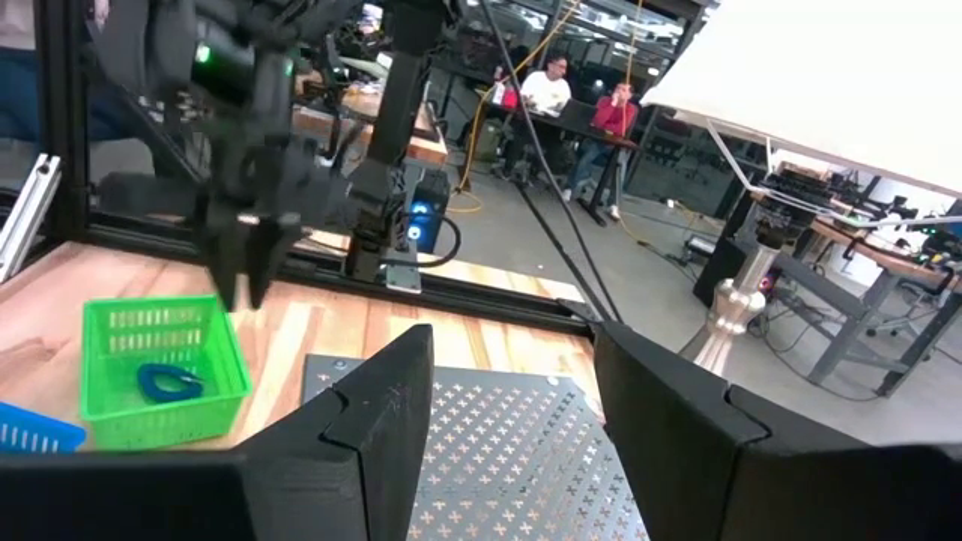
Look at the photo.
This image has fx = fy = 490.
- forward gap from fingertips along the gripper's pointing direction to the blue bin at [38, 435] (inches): 6.3
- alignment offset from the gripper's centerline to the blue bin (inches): left: 11.6 / down: 6.1
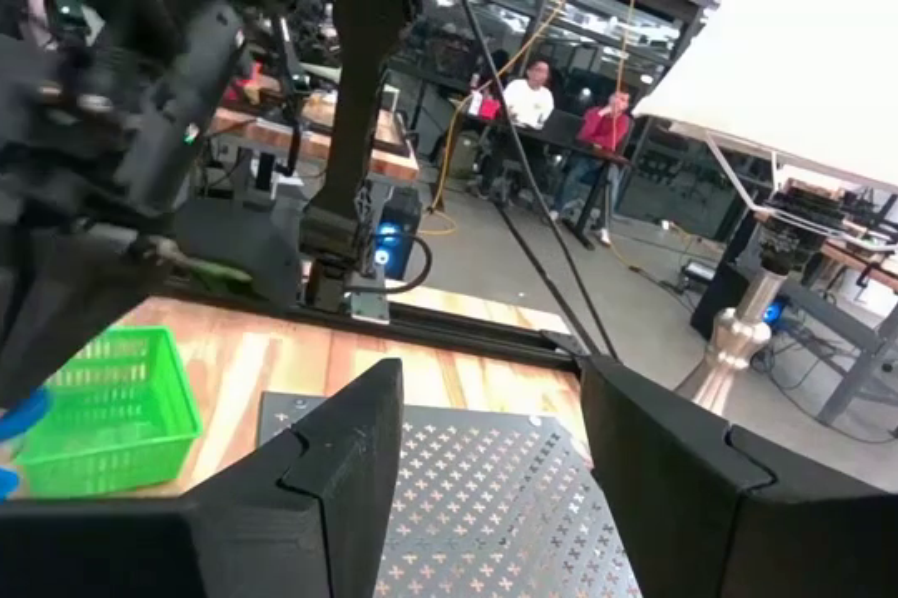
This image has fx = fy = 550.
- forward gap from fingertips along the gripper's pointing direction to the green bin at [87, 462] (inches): 7.7
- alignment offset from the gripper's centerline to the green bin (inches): left: 9.8 / down: 6.7
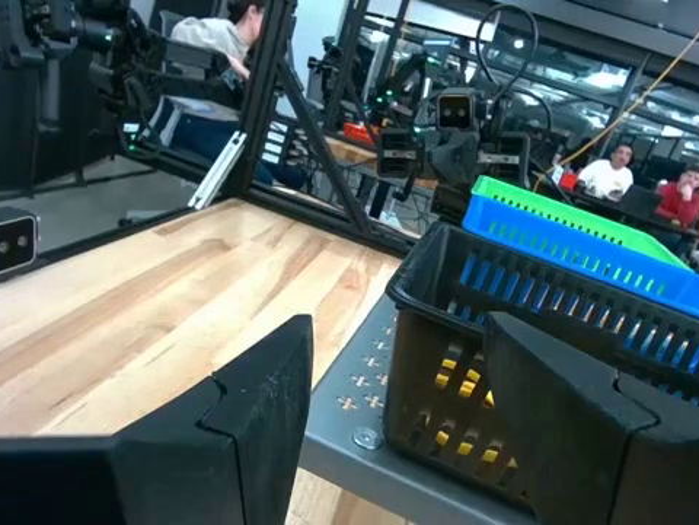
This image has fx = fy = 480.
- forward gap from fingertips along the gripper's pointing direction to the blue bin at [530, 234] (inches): 8.0
